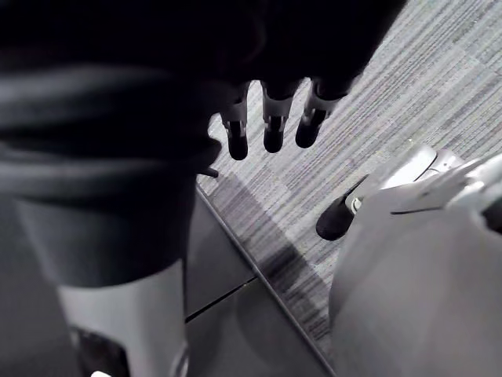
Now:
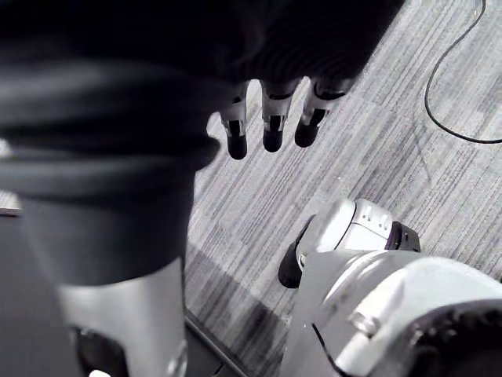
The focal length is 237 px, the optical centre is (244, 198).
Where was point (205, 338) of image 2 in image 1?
[243, 254]
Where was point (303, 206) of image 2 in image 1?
[360, 164]
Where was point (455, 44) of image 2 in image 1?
out of view
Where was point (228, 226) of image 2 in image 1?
[276, 170]
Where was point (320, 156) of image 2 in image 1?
[395, 112]
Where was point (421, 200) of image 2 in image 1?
hidden
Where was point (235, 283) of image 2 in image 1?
[272, 223]
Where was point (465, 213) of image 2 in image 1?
out of view
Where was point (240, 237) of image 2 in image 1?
[286, 182]
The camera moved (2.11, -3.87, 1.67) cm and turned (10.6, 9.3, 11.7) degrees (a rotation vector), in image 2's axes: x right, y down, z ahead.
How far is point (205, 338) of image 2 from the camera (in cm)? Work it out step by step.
Same point in image 1: (243, 254)
Lens distortion: small
Without the rotation = (243, 254) rotated by (-10.6, -9.3, -11.7) degrees = (220, 307)
Shift in y = 307 − 338 = -31 px
Pixels from centre = 307 − 198 = 109 px
Depth = (focal length × move down − pixels from centre × move ahead) / shift = (237 × (-3.87) − 109 × 1.67) / (-31) = (-917.19 − 182.03) / (-31) = -1099.22 / (-31) = 35.5 cm
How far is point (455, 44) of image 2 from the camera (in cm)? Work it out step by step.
Same point in image 1: out of view, so can't triangulate
Depth by eye ≈ 52.1 cm
